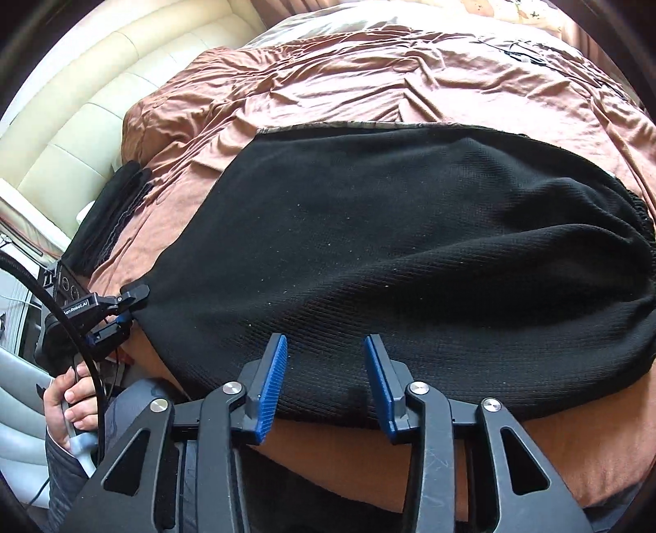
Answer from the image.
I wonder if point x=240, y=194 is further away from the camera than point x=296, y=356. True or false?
True
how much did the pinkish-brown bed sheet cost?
can't tell from the photo
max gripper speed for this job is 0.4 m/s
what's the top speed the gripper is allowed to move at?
the gripper can move at up to 0.4 m/s.
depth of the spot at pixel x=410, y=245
It's roughly 6.0 inches from the lens.
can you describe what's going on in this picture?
a gripper with two blue-tipped jaws is held over a bed where a black ribbed piece of fabric is spread out, with a person's hand on a handle at the left and a folded dark cloth near the headboard.
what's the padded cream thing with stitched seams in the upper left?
a headboard
